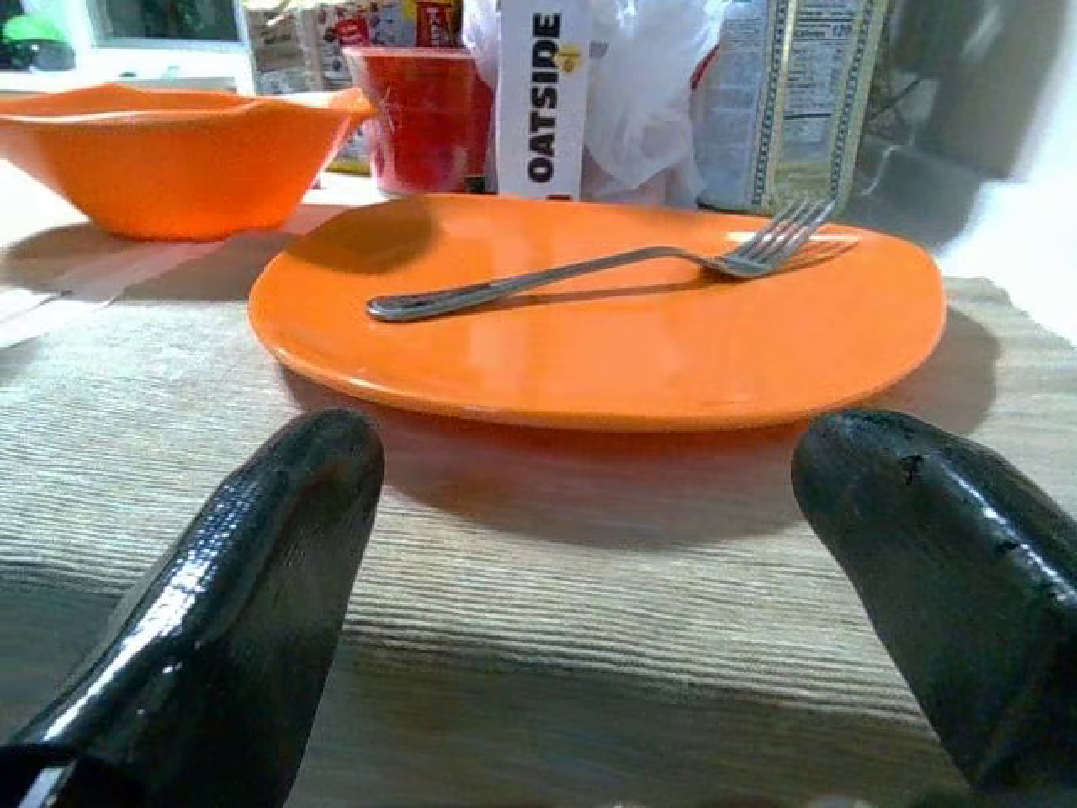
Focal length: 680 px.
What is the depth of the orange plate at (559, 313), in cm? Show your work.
True size: about 18.7 cm
Opposite edges: (253, 290), (936, 343)
Apparent size = sqrt((936 - 253)^2 + (343 - 290)^2) = 685 px
Distance = focal length * true size / apparent size = 680 * 18.7 / 685 = 18.6 cm
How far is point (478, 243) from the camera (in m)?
0.275
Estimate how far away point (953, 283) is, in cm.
25.8
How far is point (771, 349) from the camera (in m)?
0.181
